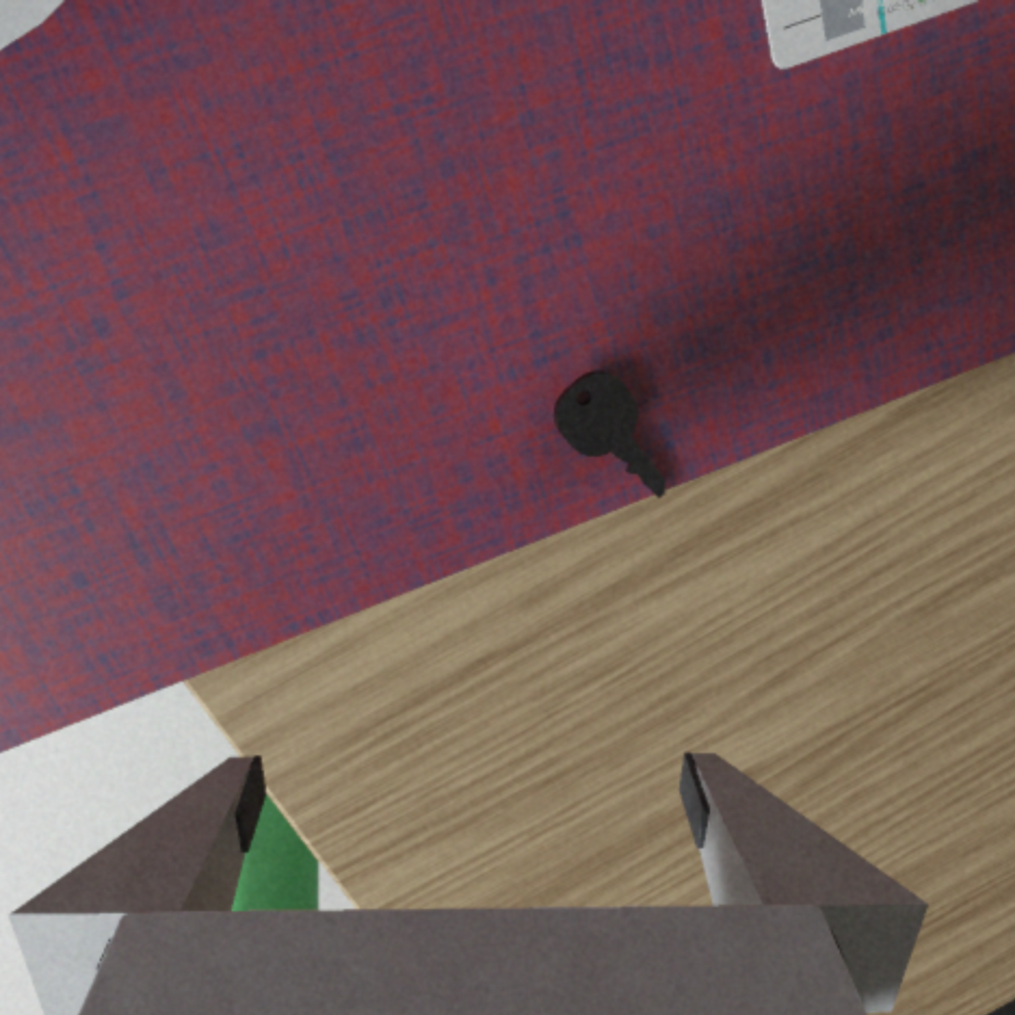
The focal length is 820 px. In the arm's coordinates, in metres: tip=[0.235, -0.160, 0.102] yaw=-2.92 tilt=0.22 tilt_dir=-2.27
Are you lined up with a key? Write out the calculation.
Key: at (604, 425)
Spot straight below the gripper: (436, 643)
Offset right in the image ≈ 0.044 m
Offset up in the image ≈ 0.060 m
Image right, in the arm's axes = (cos(yaw), sin(yaw)) = (cos(-2.92), sin(-2.92)) = (-0.976, -0.220)
Image up, in the arm's axes = (-sin(yaw), cos(yaw)) = (0.220, -0.976)
Move = offset right × image right + offset up × image up = 0.044 × (-0.976, -0.220) + 0.060 × (0.220, -0.976) = (-0.030, -0.068) m
New position = tip + move = (0.235, -0.160) + (-0.030, -0.068) = (0.205, -0.228) m
Length of the move = √((-0.030)² + (-0.068)²) = 0.074 m
Lined up (within 0.02 m)? 0.074 ≥ 0.02, so no
